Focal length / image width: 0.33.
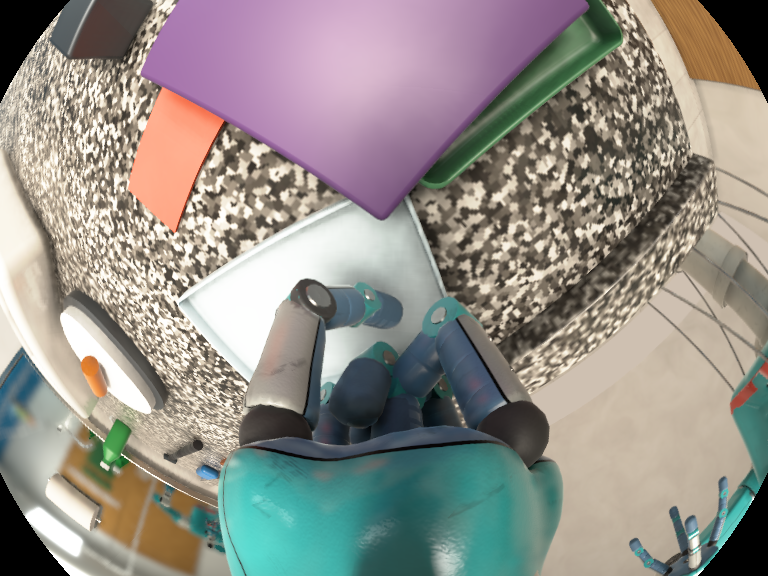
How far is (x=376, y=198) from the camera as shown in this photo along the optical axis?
8.0 centimetres

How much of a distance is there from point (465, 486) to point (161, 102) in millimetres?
174

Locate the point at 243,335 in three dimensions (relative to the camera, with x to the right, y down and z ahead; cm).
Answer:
(-9.2, 3.1, 14.9)

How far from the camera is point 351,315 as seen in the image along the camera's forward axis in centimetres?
8.8

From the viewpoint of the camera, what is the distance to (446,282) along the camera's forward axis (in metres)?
0.128

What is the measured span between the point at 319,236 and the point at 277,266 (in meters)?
0.029

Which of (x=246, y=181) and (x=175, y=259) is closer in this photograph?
(x=246, y=181)

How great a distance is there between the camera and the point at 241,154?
0.093m

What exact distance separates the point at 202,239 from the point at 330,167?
0.093 m

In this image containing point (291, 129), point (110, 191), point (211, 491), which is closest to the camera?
point (291, 129)

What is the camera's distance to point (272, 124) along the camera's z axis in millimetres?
66

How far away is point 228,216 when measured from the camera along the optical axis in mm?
109

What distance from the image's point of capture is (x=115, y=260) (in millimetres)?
120

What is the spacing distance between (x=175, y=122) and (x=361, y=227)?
0.111 m

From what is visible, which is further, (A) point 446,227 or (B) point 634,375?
(B) point 634,375

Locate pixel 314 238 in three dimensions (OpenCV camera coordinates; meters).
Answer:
(-0.032, -0.023, 0.113)

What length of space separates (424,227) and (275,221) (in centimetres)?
7.0

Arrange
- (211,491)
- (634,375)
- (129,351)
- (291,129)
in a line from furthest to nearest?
(634,375) > (211,491) > (129,351) > (291,129)

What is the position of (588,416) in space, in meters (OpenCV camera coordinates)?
(2.083, 1.309, 1.795)

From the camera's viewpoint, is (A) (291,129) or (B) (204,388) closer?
(A) (291,129)

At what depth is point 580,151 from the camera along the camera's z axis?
0.282 ft

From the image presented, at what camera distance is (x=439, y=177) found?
0.293 ft

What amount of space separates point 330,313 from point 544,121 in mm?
119
